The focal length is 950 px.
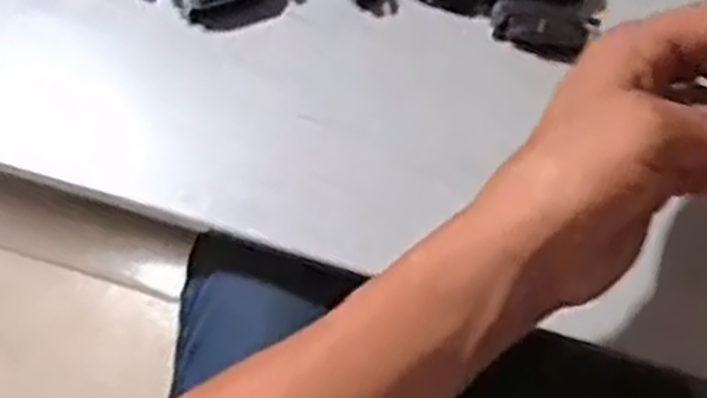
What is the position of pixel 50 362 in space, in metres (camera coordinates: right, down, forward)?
(-0.300, 0.165, 1.067)

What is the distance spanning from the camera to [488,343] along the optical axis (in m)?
0.315

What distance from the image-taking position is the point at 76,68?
1.579 ft

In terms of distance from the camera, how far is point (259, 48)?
0.465 metres

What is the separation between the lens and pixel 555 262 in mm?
300

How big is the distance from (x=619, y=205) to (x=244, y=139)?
23.1 cm

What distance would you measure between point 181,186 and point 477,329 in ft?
0.704

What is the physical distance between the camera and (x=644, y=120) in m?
0.286

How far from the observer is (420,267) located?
305 millimetres

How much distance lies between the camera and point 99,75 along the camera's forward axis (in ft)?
1.577

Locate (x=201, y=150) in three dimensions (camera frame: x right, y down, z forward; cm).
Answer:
(-7.0, -2.4, 47.9)

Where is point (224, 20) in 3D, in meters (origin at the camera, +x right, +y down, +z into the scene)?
(-0.057, -0.083, 0.461)

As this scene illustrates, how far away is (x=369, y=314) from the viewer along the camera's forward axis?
313mm

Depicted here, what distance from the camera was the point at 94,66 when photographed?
48.0 centimetres

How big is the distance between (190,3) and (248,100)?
5.3 cm
